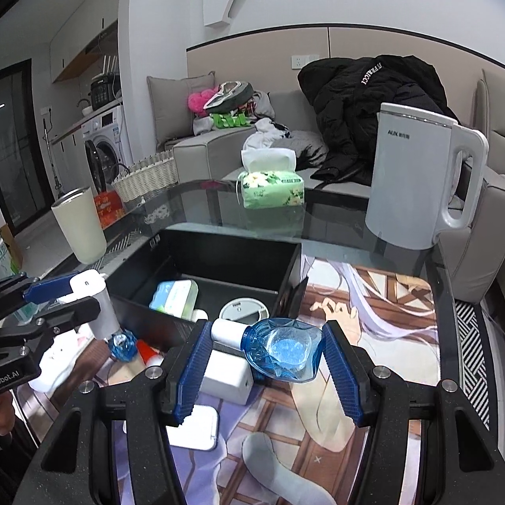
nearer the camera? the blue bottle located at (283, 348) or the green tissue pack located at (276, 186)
the blue bottle
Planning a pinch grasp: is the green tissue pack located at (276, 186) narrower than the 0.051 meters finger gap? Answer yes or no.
no
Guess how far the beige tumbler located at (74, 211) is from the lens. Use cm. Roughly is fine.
approx. 30 centimeters
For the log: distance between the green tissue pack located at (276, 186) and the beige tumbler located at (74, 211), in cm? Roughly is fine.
approx. 37 centimeters
